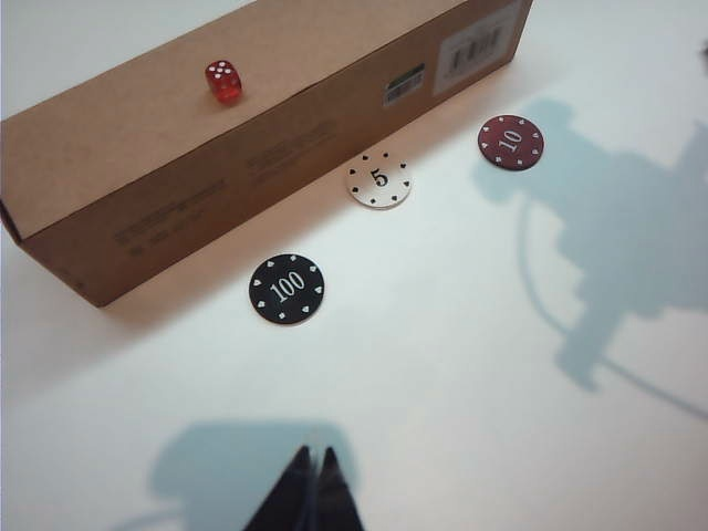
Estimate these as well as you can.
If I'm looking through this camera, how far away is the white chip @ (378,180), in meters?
It's about 0.287 meters away.

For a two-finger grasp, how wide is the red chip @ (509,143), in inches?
1.5 inches wide.

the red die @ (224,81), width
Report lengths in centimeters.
Probably around 1.4 centimeters.

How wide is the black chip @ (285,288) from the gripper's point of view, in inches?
Maybe 1.5 inches.

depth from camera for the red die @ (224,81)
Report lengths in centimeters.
Approximately 21.7 centimeters.

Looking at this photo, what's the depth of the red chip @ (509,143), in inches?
Maybe 11.8 inches.

